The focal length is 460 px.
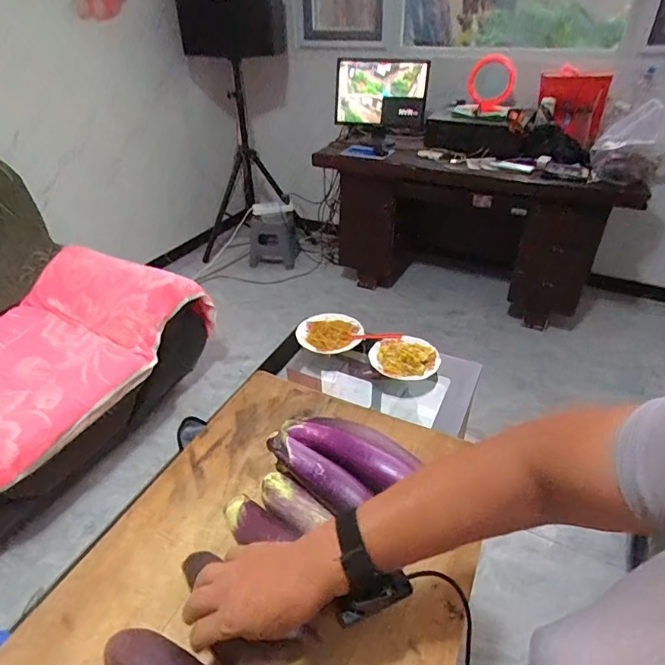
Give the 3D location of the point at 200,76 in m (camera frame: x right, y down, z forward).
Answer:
(-0.677, -1.308, 2.334)

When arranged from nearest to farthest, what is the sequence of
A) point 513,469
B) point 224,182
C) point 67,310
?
point 513,469 → point 67,310 → point 224,182

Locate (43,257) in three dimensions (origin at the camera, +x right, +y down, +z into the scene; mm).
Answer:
(-1096, -286, 1730)

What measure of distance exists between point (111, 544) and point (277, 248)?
233.9cm

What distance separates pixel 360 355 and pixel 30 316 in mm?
1165

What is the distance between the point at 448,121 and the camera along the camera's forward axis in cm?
227.6

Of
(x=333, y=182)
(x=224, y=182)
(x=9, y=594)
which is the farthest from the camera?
(x=224, y=182)

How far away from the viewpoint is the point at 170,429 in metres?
1.718

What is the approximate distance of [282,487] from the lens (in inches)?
22.53

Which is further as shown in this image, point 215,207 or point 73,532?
point 215,207

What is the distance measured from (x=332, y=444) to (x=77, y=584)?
13.04 inches

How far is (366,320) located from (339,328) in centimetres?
108.5

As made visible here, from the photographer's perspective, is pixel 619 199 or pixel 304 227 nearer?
pixel 619 199

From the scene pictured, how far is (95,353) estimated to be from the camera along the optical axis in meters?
1.460

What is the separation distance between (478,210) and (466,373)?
1.187 m

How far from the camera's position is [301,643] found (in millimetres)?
438

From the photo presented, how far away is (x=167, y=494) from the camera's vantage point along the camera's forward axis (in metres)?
0.610

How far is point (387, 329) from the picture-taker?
8.105ft

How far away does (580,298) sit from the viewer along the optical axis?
249.3 centimetres

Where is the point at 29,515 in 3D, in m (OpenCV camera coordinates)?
(-0.914, 0.552, 1.377)

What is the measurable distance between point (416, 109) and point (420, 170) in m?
0.279

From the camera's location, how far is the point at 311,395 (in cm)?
75.5

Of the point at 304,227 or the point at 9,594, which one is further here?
the point at 304,227
